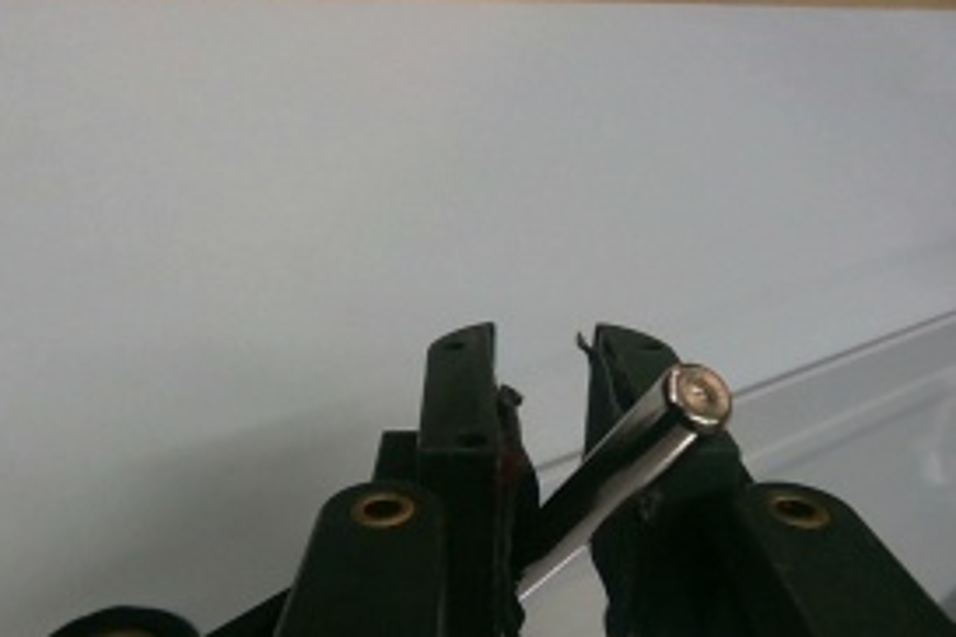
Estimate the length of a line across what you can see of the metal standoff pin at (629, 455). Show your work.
Real size ≈ 2.8 cm
Edges: (529, 542), (720, 378)
Size in the image = √((720 - 529)² + (542 - 378)²) = 252 px
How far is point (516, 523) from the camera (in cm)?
8.7
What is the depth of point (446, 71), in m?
0.24
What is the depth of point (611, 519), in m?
0.08
